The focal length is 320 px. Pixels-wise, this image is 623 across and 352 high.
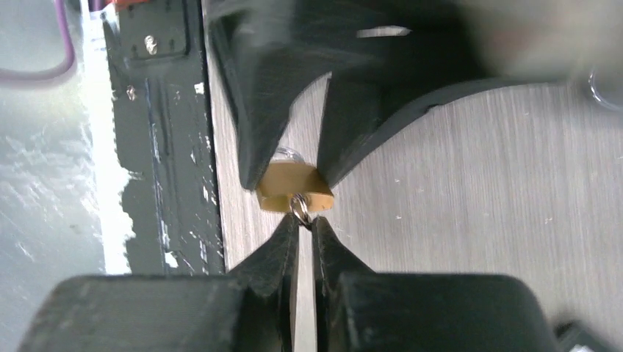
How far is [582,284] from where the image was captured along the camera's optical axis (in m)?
0.277

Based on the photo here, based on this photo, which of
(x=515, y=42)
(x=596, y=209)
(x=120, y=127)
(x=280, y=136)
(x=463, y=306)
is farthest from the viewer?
(x=120, y=127)

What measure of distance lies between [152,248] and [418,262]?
10.53 inches

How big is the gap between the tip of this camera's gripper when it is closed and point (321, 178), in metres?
0.022

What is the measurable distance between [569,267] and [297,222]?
287 millimetres

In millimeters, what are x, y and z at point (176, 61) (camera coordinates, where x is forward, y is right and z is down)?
(316, -137, -116)

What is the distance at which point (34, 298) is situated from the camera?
1.146ft

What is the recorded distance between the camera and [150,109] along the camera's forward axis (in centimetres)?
32.2

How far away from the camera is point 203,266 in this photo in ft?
1.058

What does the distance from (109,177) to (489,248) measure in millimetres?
383

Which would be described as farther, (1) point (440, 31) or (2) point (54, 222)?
(2) point (54, 222)

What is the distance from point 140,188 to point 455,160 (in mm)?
311

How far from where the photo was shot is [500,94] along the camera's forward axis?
279 mm

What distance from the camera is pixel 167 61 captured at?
0.317 metres

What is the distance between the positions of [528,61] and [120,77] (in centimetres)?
36.0

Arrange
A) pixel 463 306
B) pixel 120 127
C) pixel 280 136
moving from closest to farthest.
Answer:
pixel 463 306, pixel 280 136, pixel 120 127

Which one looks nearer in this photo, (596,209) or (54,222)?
(596,209)

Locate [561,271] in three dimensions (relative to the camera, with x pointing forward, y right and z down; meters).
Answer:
(0.278, 0.220, 0.084)

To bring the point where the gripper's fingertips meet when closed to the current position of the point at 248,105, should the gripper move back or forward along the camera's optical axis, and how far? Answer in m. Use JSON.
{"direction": "back", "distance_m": 0.059}

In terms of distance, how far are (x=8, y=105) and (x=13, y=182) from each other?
0.084 metres

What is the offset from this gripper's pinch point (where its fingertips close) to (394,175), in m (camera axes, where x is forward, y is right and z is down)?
(0.145, 0.079, -0.018)

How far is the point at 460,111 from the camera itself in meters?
0.284

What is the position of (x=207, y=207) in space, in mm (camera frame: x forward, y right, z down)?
(320, -107, 30)

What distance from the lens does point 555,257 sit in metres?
0.279

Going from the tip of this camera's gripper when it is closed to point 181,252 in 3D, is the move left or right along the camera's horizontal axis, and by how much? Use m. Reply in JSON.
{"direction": "left", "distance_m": 0.132}

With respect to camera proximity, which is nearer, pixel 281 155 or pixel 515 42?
pixel 515 42

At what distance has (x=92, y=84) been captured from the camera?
0.328m
